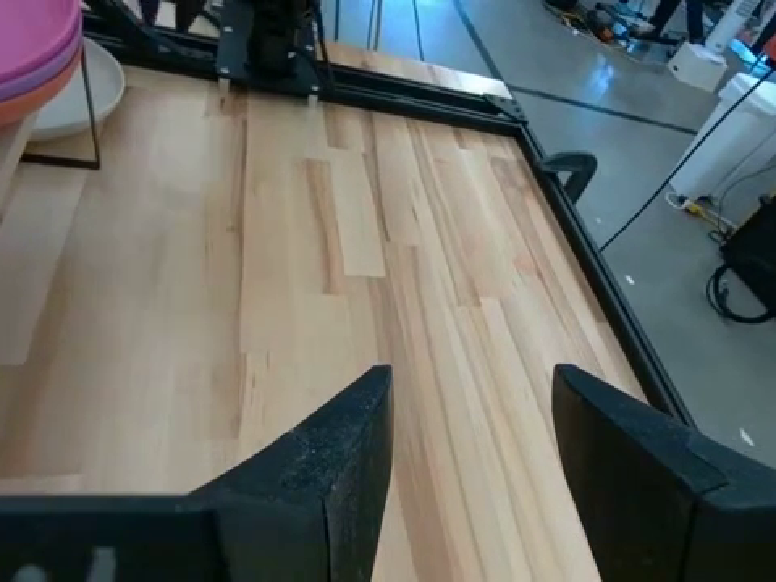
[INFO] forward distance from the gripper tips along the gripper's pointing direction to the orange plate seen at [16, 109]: 19.3 centimeters
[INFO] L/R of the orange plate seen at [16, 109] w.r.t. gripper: Left
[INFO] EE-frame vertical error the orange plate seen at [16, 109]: Up by 5.1 centimeters
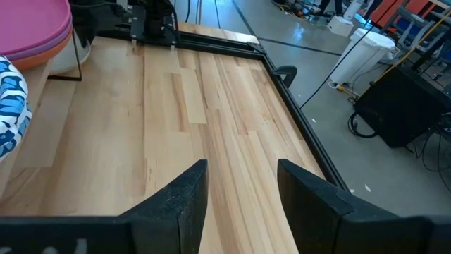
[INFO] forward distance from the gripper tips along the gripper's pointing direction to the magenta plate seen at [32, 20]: 21.4 centimeters
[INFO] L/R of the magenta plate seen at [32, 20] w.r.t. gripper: Left
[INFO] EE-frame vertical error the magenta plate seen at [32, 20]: Up by 8.2 centimeters
